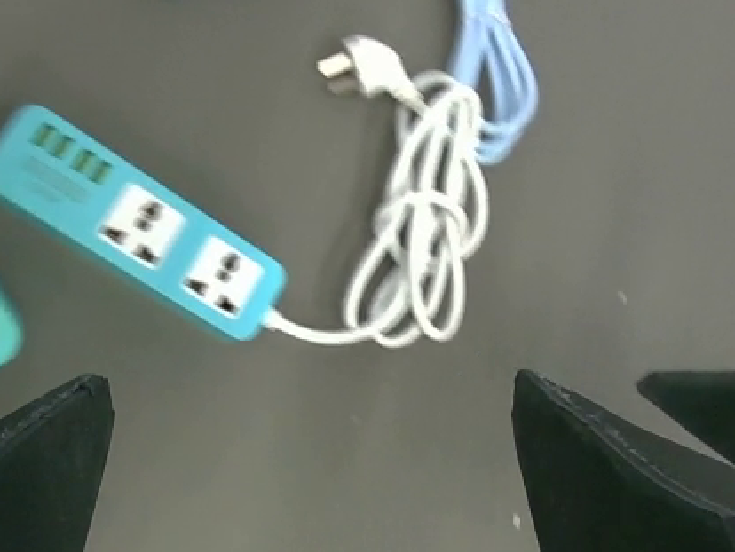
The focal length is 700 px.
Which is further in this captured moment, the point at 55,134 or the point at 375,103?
the point at 375,103

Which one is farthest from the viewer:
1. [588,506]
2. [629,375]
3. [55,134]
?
[629,375]

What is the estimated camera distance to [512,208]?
498 millimetres

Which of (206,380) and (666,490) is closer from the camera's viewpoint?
(666,490)

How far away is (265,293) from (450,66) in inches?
8.56

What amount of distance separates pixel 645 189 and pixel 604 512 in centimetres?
50.0

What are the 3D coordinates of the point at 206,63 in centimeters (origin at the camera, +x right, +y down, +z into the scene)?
(-9.5, -12.5, 40.5)

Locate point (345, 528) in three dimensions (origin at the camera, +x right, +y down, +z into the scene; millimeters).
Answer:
(-14, 153, 416)

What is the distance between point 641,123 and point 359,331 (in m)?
0.310

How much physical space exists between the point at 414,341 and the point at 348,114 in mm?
151

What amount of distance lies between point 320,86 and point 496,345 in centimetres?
20.7

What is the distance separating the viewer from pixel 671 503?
8.5cm

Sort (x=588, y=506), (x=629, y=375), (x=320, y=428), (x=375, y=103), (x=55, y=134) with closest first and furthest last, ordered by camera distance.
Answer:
(x=588, y=506) → (x=55, y=134) → (x=320, y=428) → (x=375, y=103) → (x=629, y=375)

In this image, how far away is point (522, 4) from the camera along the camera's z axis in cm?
52.2

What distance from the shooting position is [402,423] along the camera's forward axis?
44.0 centimetres

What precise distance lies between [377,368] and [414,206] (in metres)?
0.103

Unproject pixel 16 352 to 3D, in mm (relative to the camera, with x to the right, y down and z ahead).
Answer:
(-181, 39, 341)

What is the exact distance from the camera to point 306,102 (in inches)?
17.02

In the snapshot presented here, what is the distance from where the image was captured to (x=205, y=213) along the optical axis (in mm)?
364

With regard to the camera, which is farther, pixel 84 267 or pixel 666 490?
pixel 84 267

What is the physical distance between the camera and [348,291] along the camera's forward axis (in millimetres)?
407

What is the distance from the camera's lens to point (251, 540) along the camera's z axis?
38.8 centimetres

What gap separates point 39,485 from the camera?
0.105 metres
